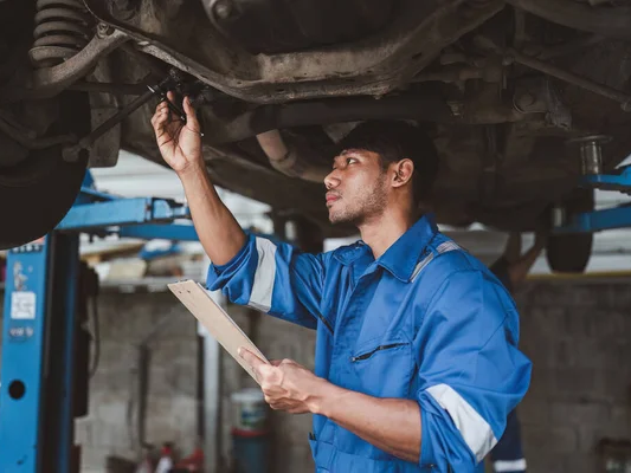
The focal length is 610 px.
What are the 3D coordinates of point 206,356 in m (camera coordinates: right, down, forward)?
(-0.77, 0.85, 4.34)

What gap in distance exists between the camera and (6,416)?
204cm

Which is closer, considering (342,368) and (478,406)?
(478,406)

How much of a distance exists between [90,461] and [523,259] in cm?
351

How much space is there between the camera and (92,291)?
98.4 inches

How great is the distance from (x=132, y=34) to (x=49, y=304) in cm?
137

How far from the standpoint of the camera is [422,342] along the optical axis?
1.12 metres

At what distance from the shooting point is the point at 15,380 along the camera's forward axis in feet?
6.78

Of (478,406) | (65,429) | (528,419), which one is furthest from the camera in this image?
(528,419)

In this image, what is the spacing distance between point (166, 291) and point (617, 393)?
10.1ft

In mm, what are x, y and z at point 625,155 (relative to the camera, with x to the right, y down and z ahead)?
(994, -260, 1964)

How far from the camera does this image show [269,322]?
173 inches

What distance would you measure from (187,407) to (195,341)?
49cm

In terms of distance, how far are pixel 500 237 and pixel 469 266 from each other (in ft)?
10.1

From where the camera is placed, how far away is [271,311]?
1488mm

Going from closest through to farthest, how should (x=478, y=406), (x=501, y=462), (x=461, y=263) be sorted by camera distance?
1. (x=478, y=406)
2. (x=461, y=263)
3. (x=501, y=462)

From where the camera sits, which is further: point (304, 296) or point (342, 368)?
point (304, 296)

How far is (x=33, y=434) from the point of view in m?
2.01

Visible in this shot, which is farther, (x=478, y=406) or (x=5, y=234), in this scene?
(x=5, y=234)

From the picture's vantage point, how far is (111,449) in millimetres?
4555

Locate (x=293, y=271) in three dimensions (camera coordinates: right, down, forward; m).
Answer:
(-0.06, 0.09, 1.50)

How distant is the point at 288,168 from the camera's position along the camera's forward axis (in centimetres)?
175

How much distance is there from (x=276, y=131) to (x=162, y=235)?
1.17 meters
